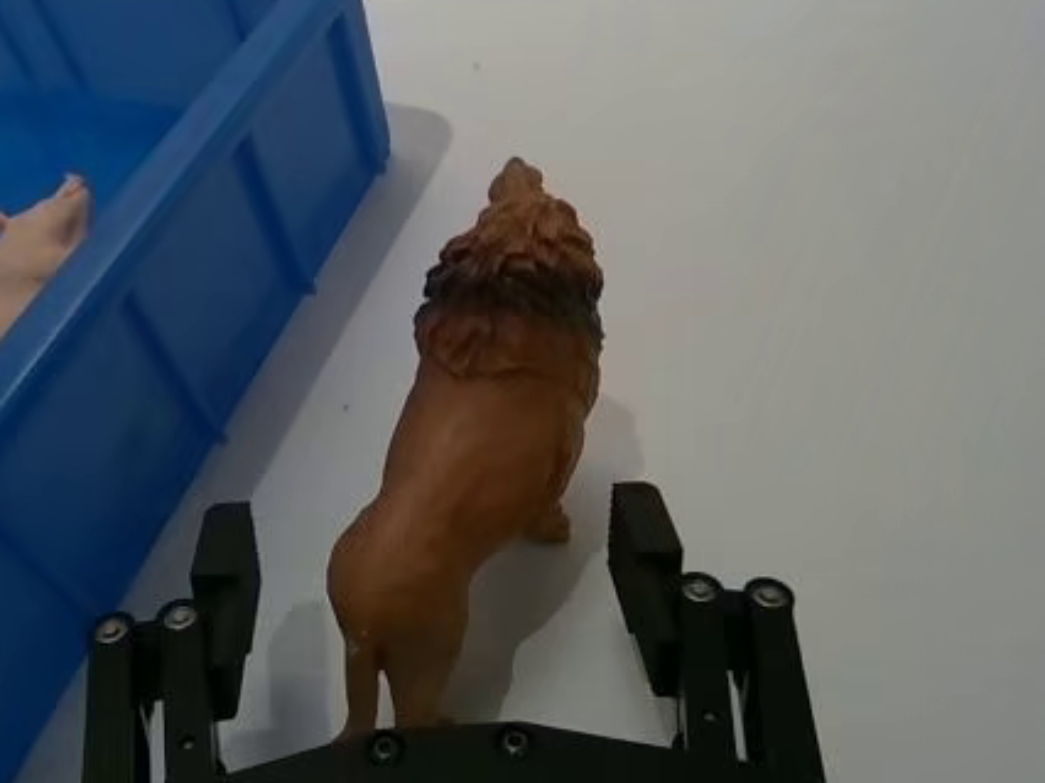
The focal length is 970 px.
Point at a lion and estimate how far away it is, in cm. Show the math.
Location: (489, 438)
Edges: (393, 711), (567, 205)
Apparent size = sqrt((567 - 393)**2 + (711 - 205)**2) = 535 px
Real size ~ 8.9 cm
Distance from the camera = focal length * real size / apparent size = 970 * 8.9 / 535 = 16.1 cm
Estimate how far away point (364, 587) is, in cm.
14.7
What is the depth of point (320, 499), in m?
0.216
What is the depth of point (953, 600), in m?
0.180
